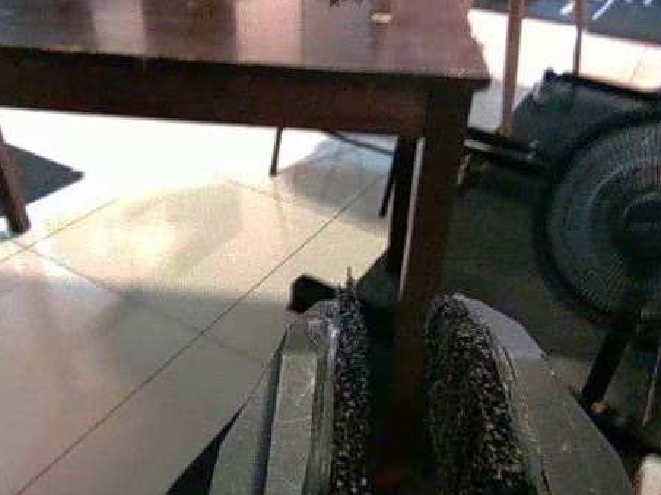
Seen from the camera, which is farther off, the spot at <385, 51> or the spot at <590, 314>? spot at <590, 314>
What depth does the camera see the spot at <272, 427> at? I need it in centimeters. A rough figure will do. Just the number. 7
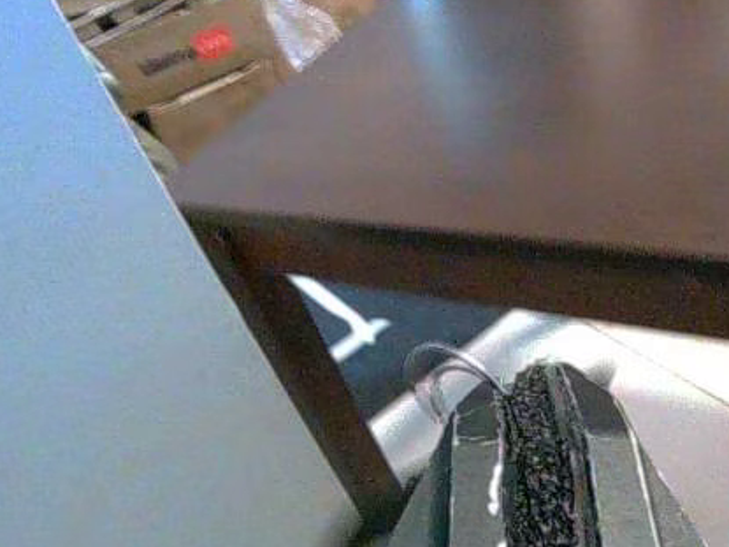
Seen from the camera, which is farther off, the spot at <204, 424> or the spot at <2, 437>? spot at <204, 424>
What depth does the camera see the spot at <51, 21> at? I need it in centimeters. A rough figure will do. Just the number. 30
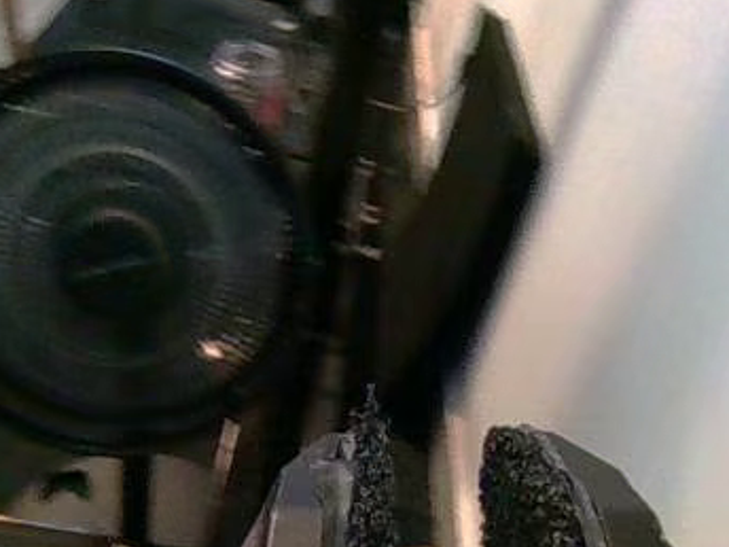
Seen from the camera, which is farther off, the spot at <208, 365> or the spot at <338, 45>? spot at <338, 45>
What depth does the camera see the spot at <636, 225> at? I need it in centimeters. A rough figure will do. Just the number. 73
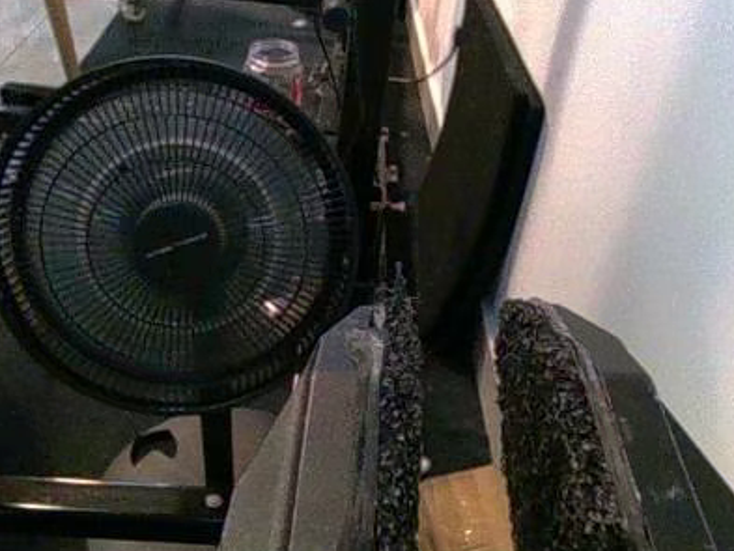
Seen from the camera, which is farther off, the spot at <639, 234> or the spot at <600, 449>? spot at <639, 234>
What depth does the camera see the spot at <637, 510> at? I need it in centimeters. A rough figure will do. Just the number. 7
